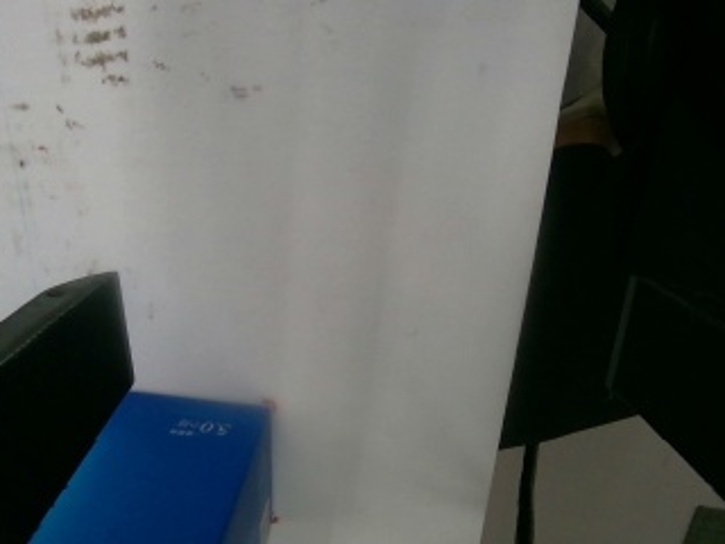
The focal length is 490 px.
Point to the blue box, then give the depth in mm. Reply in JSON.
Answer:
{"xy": [168, 477], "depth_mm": 247}

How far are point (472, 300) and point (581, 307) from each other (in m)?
0.141

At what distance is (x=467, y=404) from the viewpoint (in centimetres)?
30.8

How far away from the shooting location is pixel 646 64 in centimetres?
46.0

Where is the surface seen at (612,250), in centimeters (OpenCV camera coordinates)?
(18.4, -1.6, 38.0)

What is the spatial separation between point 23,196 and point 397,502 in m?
0.306

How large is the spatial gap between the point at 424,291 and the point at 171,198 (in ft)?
0.506

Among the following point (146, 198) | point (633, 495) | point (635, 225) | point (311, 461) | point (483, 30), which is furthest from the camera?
point (633, 495)

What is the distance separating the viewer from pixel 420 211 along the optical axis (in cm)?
27.2

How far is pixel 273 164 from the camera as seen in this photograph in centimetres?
26.5

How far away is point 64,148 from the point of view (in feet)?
0.869

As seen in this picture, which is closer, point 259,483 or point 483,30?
point 483,30

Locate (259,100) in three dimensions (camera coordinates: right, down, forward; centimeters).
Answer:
(-5.5, -9.0, 25.5)

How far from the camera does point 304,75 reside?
0.823 feet

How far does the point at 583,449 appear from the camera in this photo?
106.6cm

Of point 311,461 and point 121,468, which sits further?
point 311,461

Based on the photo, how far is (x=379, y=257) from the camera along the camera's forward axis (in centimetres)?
28.0
